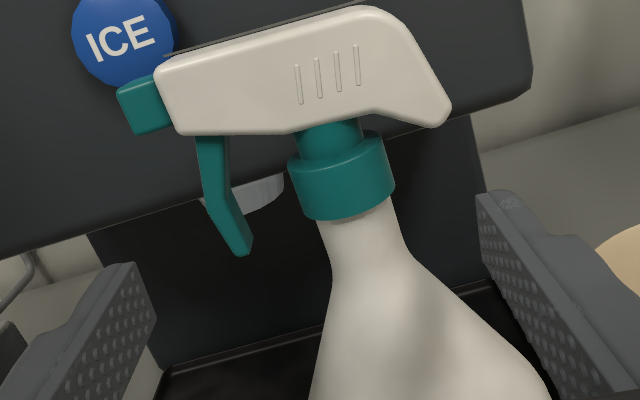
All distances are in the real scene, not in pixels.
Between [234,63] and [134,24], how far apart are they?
0.07 m

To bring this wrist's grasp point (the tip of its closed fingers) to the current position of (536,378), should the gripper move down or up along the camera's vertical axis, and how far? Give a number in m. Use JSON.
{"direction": "down", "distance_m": 0.053}

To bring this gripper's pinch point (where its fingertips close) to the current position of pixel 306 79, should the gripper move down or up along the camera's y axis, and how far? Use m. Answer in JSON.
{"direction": "up", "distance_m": 0.052}

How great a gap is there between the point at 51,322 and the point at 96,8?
0.57 metres

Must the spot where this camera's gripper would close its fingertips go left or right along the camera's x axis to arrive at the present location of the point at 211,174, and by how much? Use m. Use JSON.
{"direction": "left", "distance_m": 0.032}

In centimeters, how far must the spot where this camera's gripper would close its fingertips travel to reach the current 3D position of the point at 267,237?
29.2

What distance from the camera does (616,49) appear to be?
0.68 m

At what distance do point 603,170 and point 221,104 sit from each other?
529 millimetres

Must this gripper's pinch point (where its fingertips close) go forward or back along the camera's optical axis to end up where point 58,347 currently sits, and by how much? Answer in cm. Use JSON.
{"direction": "back", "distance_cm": 3.6}

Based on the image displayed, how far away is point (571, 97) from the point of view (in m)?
0.70

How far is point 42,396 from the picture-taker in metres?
0.10

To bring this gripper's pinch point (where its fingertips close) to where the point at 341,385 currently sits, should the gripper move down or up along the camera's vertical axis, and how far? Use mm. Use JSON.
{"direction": "down", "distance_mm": 52}

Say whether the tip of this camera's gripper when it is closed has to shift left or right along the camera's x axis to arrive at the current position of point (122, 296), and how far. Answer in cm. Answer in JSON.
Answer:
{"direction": "left", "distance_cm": 4.7}

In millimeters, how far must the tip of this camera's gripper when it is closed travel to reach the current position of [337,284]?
47

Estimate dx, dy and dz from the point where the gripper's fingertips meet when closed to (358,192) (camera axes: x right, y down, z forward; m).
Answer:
(0.015, -0.019, 0.020)

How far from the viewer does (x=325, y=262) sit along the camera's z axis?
45.0cm

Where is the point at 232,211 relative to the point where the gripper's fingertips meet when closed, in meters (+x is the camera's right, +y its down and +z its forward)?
(-0.027, -0.012, 0.035)

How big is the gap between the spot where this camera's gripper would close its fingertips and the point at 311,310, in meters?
0.33

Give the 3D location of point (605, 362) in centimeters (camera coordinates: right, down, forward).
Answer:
(4.3, 2.4, 8.2)

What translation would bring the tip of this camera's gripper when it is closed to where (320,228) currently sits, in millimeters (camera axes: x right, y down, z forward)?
(3, -7, 36)
